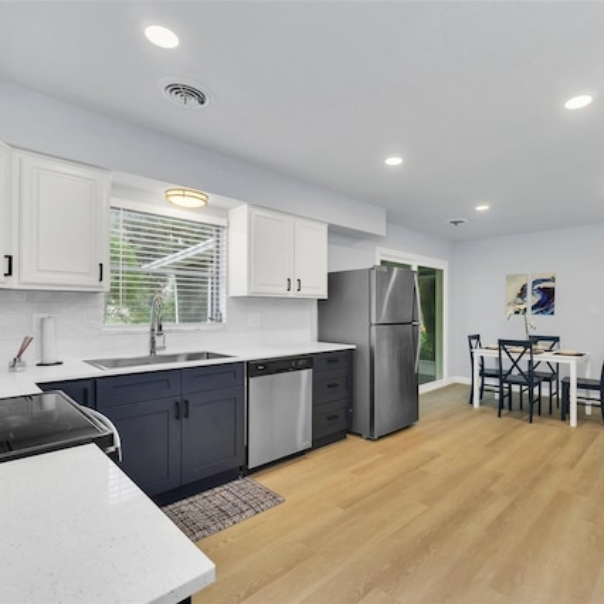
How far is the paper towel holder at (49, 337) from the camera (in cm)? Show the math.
Edge pixels: (50, 315), (50, 365)
Real size ≈ 31.9 cm
Size in pixels = 365 − 315 = 50 px
Focal length ≈ 400 px
Distance = focal length × real size / size in pixels = 400 × 31.9 / 50 = 255.2 cm
